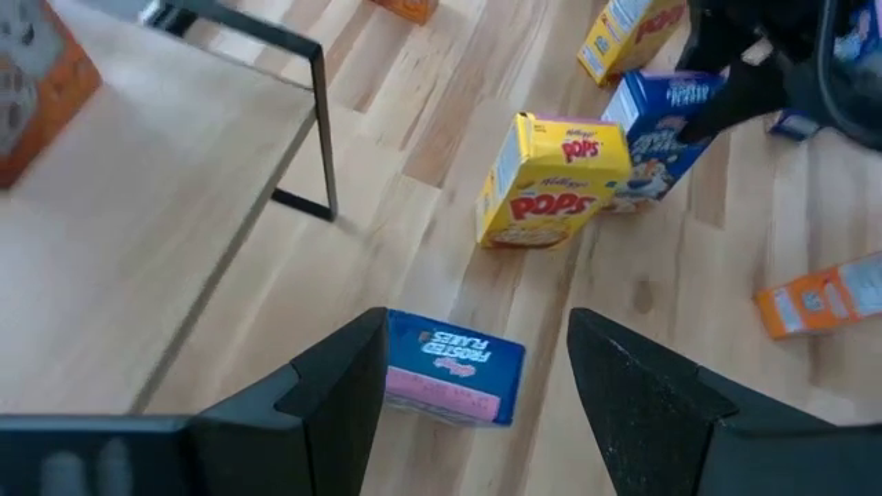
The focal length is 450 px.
The separation between the fingertips and the orange box at (831,298) measures 36.4 centimeters.
Measured against the claw, the yellow cereal box at (561,167) lies right.
The left/right displacement of the blue box at (455,365) relative to the tool tip is 0.5 centimeters left.
For the fingertips to be even with the yellow cereal box at (561,167), the arm must advance 17.9 centimeters.
Measured along the approach axis, the fingertips are short of the blue box at (455,365) by 8.4 centimeters.
